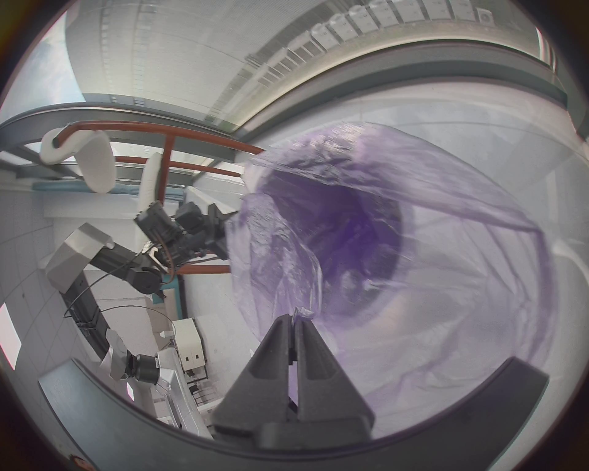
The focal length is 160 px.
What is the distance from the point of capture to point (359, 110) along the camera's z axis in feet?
1.099

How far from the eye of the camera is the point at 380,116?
0.992 feet

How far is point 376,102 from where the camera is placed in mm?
301

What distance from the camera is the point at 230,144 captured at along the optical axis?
0.431 meters

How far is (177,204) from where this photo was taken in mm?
2520

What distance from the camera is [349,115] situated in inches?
14.03

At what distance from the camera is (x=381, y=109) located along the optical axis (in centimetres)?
29.6
